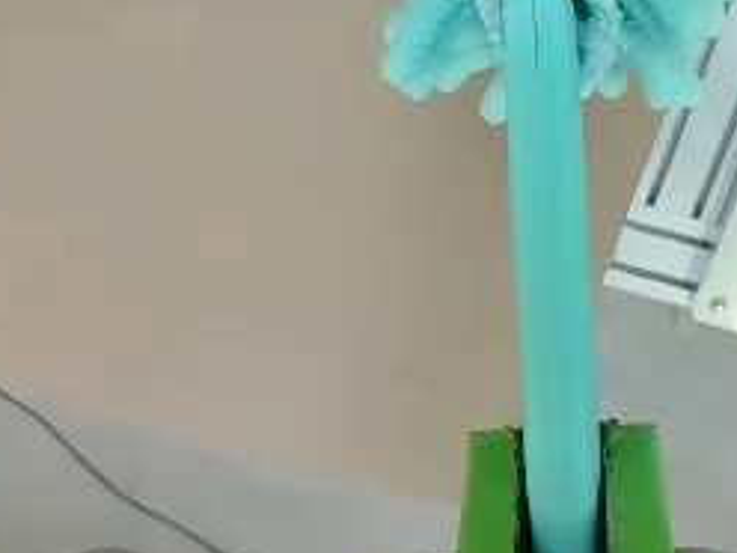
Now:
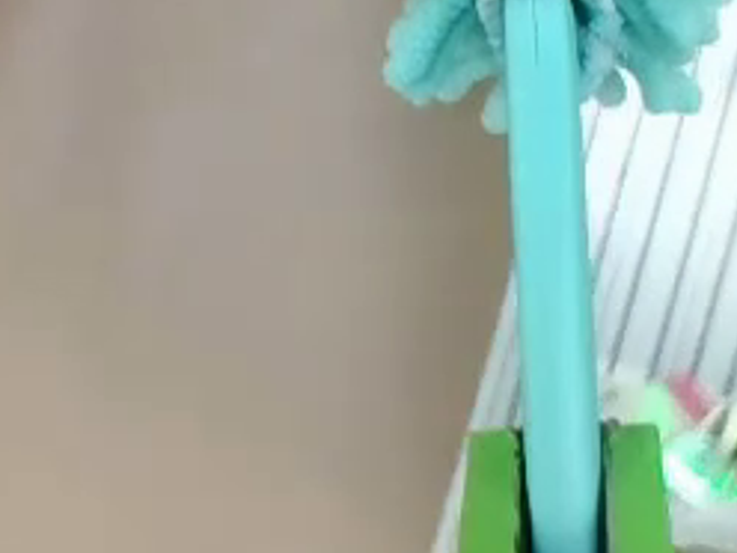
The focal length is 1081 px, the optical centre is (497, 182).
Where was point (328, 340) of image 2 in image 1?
out of view
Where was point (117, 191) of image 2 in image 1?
out of view
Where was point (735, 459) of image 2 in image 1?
out of view
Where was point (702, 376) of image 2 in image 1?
out of view
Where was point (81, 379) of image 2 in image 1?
out of view
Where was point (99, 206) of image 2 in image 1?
out of view
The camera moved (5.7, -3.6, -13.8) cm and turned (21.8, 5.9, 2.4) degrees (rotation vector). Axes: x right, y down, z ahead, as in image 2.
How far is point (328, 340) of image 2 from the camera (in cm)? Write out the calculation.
Same point in image 1: out of view, so can't triangulate
Depth by eye ≈ 58.7 cm
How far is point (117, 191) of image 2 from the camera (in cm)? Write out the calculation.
Same point in image 1: out of view, so can't triangulate
Depth by eye ≈ 57.1 cm
